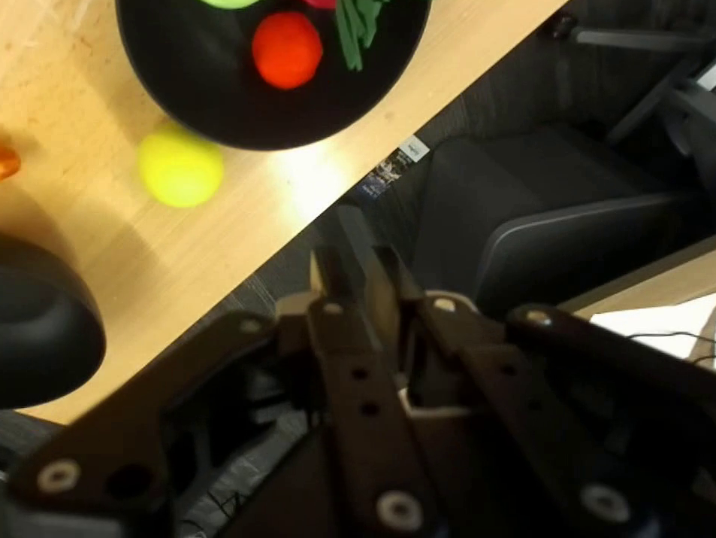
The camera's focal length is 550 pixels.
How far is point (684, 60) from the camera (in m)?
1.358
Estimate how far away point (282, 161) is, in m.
0.435
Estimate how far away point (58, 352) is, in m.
0.490
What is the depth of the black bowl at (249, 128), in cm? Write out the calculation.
True size: about 15.6 cm
Edges: (135, 73), (402, 73)
Size in pixels = 402 - 135 = 267 px
Depth = focal length * true size / size in pixels = 550 * 15.6 / 267 = 32.1 cm
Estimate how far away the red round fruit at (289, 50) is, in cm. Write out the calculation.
True size: about 4.3 cm
Edges: (252, 50), (321, 50)
Size in pixels = 321 - 252 = 69 px
Depth = focal length * true size / size in pixels = 550 * 4.3 / 69 = 34.3 cm
